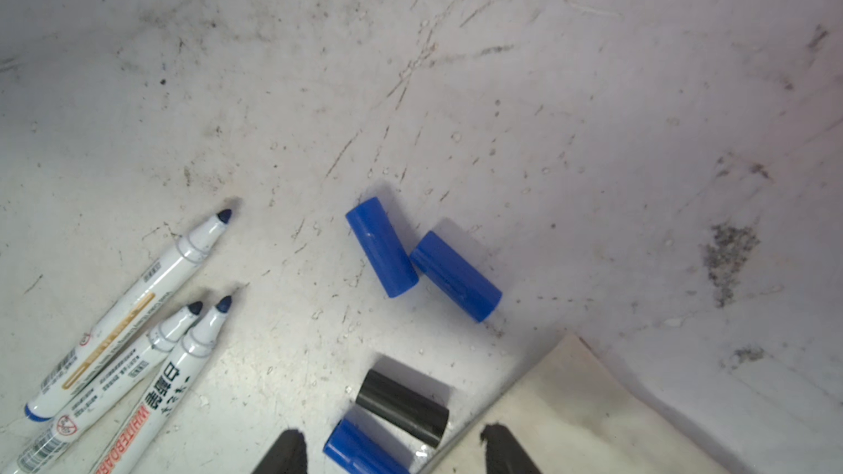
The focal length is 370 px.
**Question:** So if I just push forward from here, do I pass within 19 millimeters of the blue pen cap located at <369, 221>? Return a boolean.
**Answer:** False

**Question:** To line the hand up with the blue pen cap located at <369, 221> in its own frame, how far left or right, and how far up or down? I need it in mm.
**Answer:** 6 millimeters to the left, 30 millimeters up

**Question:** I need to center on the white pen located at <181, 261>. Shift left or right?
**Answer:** Left

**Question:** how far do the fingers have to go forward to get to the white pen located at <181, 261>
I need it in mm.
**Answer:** 65 millimeters

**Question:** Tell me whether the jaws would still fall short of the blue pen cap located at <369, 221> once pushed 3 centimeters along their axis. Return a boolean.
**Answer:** True

